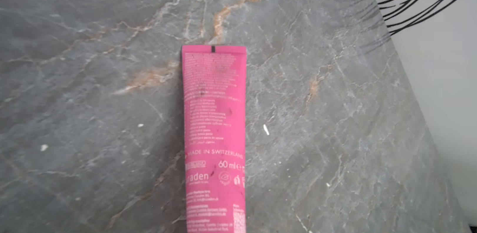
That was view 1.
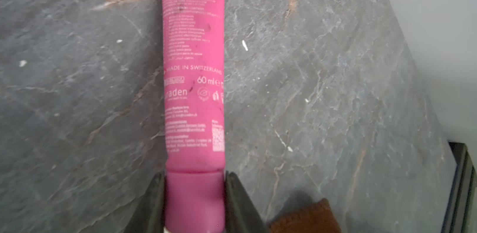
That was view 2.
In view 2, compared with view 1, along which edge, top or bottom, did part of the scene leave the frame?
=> Top
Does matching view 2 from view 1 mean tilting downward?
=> Yes
